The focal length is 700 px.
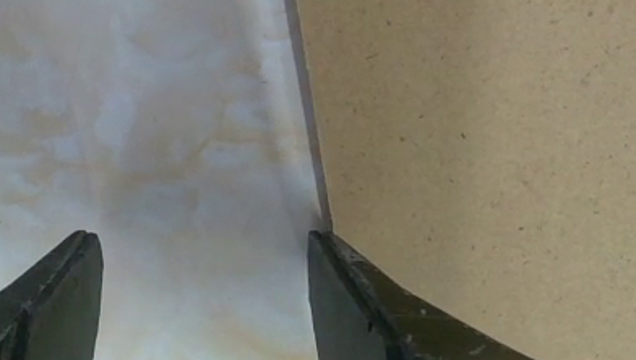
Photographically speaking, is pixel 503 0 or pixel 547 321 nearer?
pixel 503 0

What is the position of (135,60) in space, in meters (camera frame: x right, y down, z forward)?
(-0.036, -0.023, 0.133)

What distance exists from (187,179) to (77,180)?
0.03 meters

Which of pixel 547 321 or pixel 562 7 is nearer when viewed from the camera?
pixel 562 7

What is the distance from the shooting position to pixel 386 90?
134 mm

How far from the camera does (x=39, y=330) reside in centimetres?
9.2

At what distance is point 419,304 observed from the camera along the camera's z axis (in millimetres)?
109

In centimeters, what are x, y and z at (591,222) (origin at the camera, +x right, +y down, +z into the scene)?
(5.1, 0.8, 14.4)

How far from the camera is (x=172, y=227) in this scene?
0.15 meters

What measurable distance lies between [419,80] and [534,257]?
4.4cm

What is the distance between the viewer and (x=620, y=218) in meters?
0.14

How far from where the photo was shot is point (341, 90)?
135 mm

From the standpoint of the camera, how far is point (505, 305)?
154 millimetres

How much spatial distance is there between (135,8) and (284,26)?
0.03 metres

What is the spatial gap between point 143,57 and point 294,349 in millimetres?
76

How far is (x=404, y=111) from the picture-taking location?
0.14 metres

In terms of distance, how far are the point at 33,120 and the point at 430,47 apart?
0.265ft

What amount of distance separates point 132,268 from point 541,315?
0.289ft

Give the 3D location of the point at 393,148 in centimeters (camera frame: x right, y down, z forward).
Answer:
(1.4, -0.6, 13.9)

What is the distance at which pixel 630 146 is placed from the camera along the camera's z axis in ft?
0.45

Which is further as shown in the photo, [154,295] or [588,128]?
[154,295]
